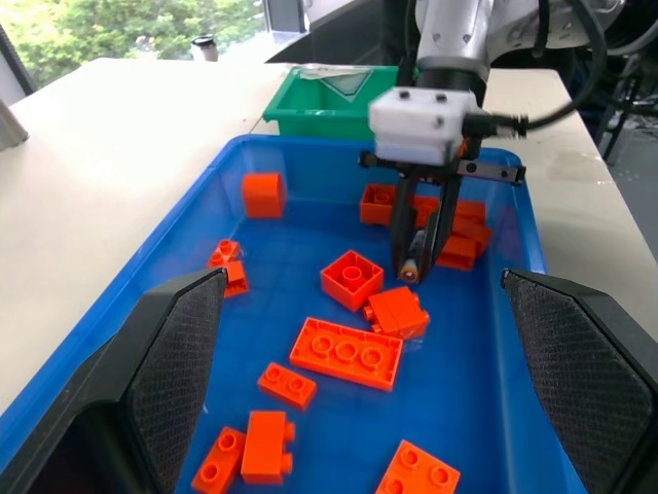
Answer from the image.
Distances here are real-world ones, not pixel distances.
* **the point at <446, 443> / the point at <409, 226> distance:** 0.127 m
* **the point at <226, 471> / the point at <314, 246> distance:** 0.168 m
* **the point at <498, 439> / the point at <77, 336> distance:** 0.209 m
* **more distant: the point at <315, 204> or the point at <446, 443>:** the point at <315, 204>
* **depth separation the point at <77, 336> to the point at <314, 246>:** 0.120 m
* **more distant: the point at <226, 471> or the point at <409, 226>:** the point at <409, 226>
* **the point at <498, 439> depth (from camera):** 0.196 m
